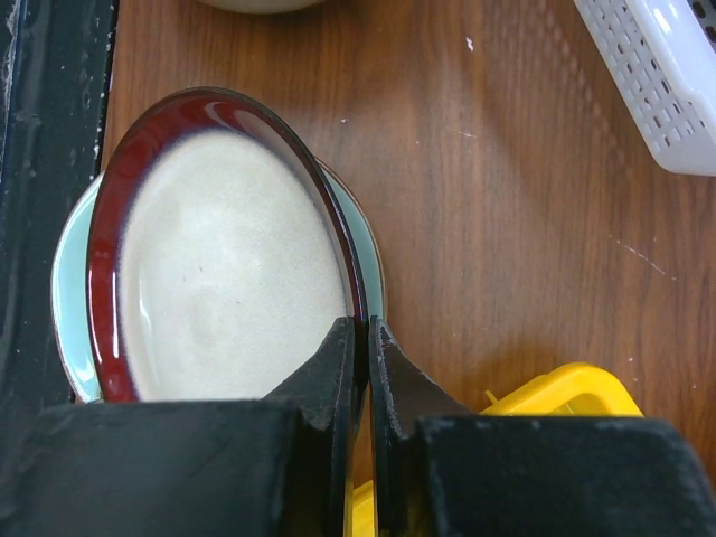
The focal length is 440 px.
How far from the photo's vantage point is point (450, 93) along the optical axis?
262mm

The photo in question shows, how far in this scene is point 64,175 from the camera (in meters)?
0.279

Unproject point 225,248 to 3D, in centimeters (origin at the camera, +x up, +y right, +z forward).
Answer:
(1.2, -6.7, 20.8)

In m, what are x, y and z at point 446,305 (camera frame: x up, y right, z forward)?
(-0.018, 0.047, 0.259)

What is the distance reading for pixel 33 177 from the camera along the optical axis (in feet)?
0.917

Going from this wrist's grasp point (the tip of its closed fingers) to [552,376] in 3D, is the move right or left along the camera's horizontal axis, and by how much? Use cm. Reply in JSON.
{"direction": "right", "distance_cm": 8.5}

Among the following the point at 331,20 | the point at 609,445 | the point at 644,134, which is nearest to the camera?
the point at 609,445

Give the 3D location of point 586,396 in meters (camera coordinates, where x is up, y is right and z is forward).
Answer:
(-0.054, 0.098, 0.195)

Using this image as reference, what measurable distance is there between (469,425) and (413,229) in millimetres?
233

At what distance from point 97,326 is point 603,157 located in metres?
0.305

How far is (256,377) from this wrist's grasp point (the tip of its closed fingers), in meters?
0.079

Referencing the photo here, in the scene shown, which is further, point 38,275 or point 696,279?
point 38,275

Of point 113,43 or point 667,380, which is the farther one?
point 113,43

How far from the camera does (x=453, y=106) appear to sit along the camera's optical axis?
262mm

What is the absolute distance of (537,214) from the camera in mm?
256

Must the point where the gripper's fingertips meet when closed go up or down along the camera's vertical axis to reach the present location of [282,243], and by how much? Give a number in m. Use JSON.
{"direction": "up", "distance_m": 0.032}

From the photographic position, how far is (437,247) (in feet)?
0.854

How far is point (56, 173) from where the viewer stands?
27.9 cm

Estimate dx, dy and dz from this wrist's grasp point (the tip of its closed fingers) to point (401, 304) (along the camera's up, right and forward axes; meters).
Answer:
(0.000, 0.022, 0.111)

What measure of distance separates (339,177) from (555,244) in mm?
133

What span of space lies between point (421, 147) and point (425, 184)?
22 mm

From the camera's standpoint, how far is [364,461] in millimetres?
258

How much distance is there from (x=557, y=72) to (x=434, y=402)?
0.279 meters

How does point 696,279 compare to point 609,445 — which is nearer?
point 609,445

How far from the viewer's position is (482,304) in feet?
0.844

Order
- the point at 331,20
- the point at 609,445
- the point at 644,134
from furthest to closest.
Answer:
the point at 331,20 > the point at 644,134 > the point at 609,445

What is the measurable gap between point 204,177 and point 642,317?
0.816ft
